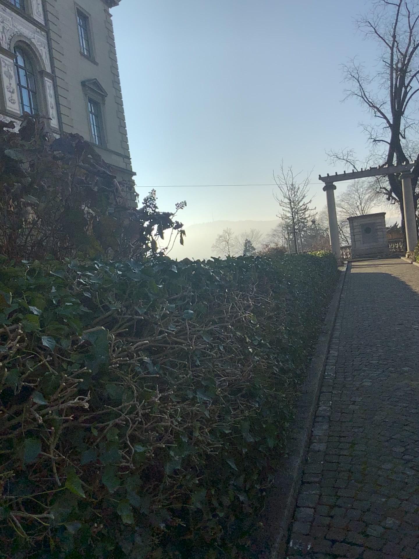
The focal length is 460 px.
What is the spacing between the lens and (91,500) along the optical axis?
116 centimetres

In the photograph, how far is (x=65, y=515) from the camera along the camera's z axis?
3.44ft

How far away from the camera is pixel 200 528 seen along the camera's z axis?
5.60 feet

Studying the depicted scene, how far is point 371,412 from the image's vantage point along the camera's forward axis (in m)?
4.08

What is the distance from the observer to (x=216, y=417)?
6.90 ft

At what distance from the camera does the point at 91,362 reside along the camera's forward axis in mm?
1386

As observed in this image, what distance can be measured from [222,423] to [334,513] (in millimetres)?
1131

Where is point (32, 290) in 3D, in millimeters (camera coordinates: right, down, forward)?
(-518, 50, 1369)

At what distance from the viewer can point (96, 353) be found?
4.61 ft

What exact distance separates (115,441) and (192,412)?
0.56 metres

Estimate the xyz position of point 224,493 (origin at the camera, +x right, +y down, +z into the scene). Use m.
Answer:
(0.07, 0.90, 1.90)

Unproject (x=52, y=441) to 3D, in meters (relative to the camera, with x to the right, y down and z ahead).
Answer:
(-0.37, 0.40, 1.10)

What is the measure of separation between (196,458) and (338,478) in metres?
1.83

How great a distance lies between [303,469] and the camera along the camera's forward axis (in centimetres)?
322

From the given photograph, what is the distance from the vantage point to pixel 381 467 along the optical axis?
3135mm
